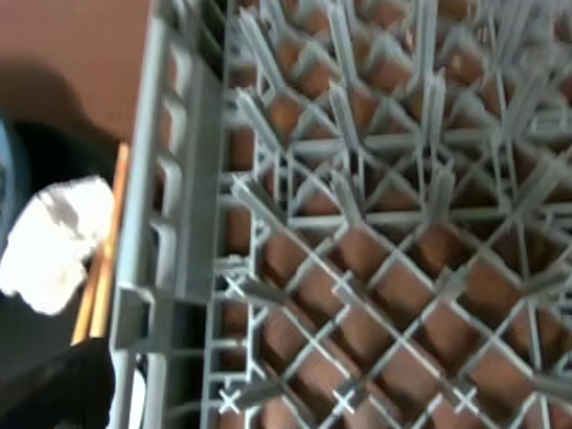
<question>Estimate the camera's range to the chopsticks at 103,258.</question>
<answer>34.4 centimeters</answer>
<question>Depth comparison between the dishwasher rack at 460,235 and pixel 92,52: which is farther?</question>
<answer>Pixel 92,52</answer>
<question>Which of pixel 357,325 and pixel 70,321 is at the greater distance from the camera?</question>
<answer>Pixel 70,321</answer>
<question>How far are the dishwasher rack at 460,235 and the chopsticks at 103,258 from each other?</question>
<answer>24.7 centimeters</answer>
